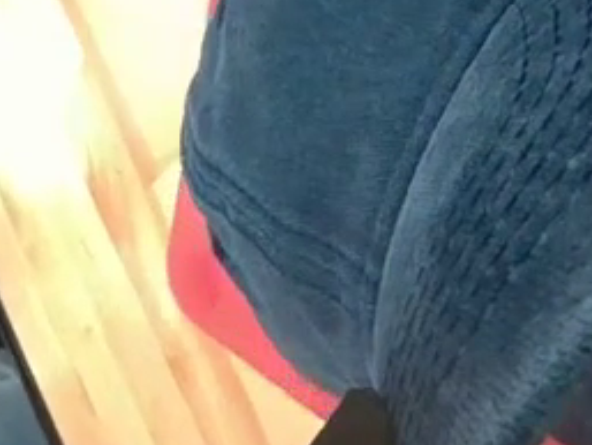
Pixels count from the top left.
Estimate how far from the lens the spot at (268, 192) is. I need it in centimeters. 14.2cm.
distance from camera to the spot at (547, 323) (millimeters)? 76mm.
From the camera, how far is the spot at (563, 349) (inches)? 2.8in.
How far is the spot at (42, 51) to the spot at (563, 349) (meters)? 0.408m.
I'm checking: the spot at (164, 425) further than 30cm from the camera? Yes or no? Yes.
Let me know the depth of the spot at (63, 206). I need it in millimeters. 443mm.
